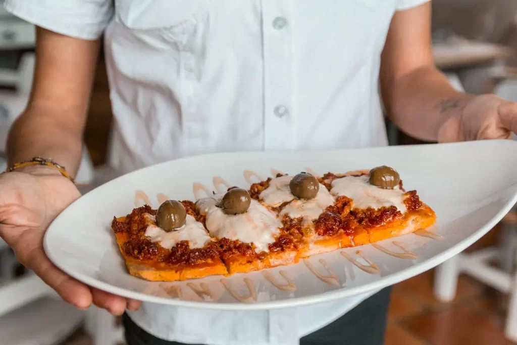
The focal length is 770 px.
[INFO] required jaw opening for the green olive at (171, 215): 0.022m
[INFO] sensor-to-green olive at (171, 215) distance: 0.551m
